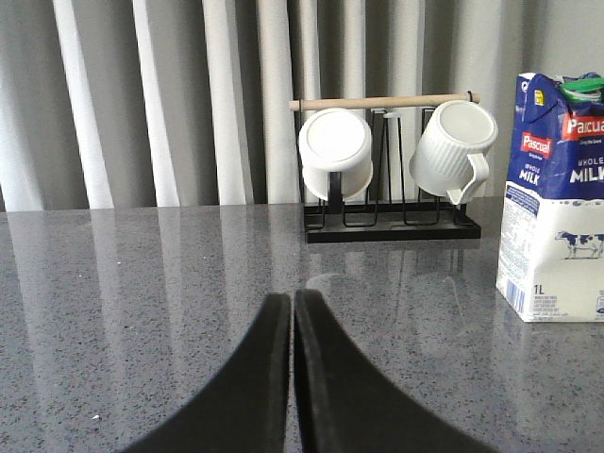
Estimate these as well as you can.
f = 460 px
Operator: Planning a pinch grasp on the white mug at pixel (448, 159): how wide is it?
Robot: Around 8.6 centimeters.
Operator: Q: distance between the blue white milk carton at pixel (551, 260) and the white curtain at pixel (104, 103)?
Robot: Around 67.2 centimeters.
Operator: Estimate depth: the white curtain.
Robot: Around 74.8 centimeters.
